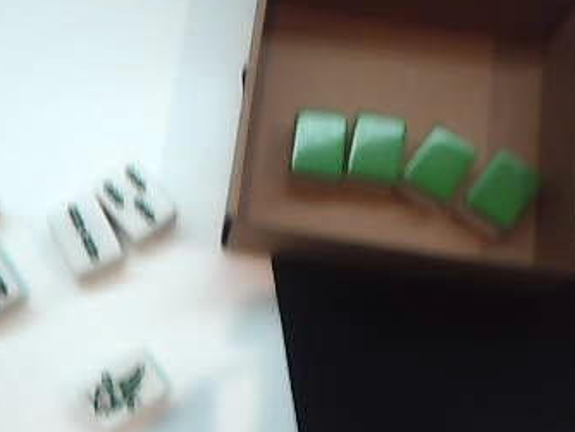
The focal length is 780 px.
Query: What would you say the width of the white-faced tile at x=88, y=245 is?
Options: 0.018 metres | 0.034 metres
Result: 0.034 metres
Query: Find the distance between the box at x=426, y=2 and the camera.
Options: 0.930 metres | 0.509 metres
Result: 0.509 metres
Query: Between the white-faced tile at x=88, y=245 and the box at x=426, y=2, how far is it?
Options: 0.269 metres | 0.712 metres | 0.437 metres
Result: 0.269 metres
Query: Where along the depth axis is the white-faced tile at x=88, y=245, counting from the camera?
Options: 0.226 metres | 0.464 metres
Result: 0.464 metres
